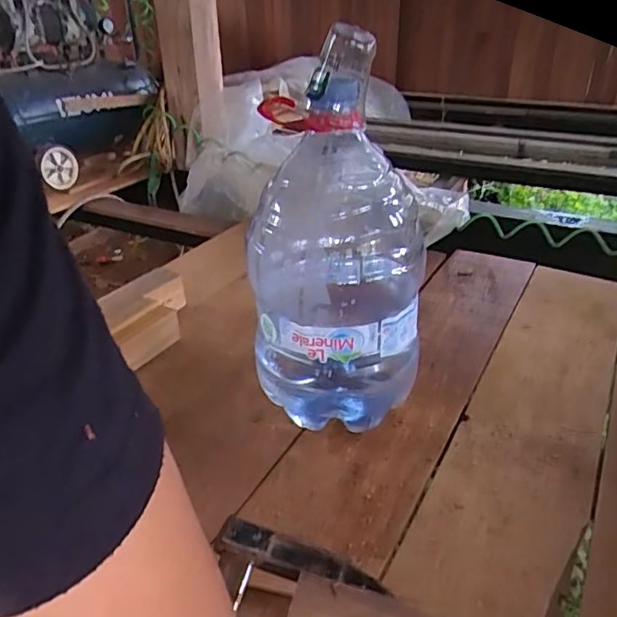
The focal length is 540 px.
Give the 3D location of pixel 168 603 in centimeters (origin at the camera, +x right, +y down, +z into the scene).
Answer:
(-4.3, 9.0, 16.5)

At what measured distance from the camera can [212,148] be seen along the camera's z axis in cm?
172.4

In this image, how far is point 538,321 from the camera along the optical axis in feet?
3.397

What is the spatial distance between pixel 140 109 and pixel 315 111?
1.393 m

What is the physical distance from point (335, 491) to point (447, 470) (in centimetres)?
15.9

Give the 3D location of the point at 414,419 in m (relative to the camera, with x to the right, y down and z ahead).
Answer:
(0.160, 0.168, 0.823)

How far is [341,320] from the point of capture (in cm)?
68.1

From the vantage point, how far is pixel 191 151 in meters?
1.866

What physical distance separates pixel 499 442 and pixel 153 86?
1.745 meters

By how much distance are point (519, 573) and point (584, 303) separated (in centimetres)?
65.2

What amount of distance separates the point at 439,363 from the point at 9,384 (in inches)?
34.68

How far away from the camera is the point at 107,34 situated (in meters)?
1.902

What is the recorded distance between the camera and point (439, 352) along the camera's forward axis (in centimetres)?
97.9

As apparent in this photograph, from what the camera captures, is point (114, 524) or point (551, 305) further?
point (551, 305)

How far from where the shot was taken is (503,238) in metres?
1.297

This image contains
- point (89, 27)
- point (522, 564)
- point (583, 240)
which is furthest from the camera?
point (89, 27)

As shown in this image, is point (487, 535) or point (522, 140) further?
point (522, 140)

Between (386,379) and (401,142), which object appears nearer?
(386,379)

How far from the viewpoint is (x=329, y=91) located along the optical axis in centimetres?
60.5

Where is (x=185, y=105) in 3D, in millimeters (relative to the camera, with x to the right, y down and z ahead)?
(-435, -715, 1920)

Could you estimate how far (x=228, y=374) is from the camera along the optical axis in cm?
97.9

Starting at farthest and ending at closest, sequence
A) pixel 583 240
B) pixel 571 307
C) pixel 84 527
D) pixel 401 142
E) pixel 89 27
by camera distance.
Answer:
pixel 401 142
pixel 89 27
pixel 583 240
pixel 571 307
pixel 84 527

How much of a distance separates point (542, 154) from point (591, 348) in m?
1.833
